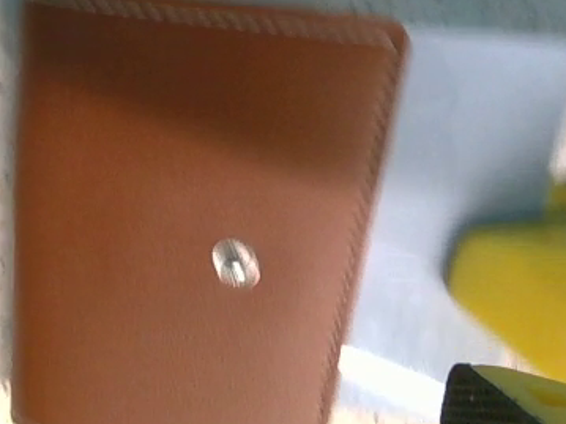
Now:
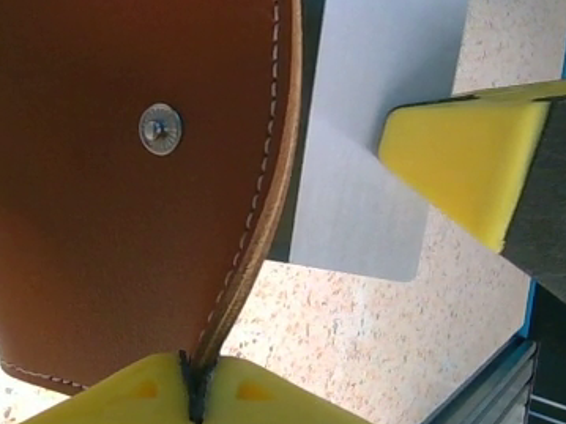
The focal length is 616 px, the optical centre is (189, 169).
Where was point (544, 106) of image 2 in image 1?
moved
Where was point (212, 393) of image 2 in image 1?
on the gripper
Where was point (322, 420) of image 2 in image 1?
on the gripper
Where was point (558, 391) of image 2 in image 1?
out of view
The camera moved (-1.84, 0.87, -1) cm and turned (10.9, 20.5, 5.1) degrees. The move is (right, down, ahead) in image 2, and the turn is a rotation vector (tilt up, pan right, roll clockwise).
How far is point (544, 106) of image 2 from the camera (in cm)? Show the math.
Match in image 1: it moved, so can't triangulate
Depth by eye ≈ 13.1 cm
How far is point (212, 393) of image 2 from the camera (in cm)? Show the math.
Match in image 1: it moves with the camera, so can't triangulate
Depth by eye ≈ 7.7 cm
